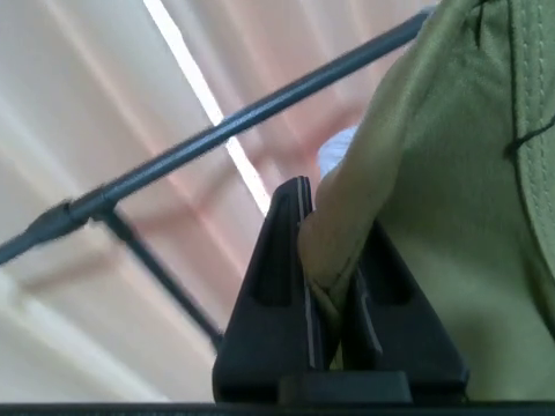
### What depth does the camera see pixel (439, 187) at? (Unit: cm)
12.6 cm

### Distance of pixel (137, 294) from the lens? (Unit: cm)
73.5 cm

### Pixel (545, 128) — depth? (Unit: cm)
11.0 cm

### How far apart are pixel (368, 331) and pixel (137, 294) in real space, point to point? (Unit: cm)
73.1 cm

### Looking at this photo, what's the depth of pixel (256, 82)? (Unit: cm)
59.3 cm

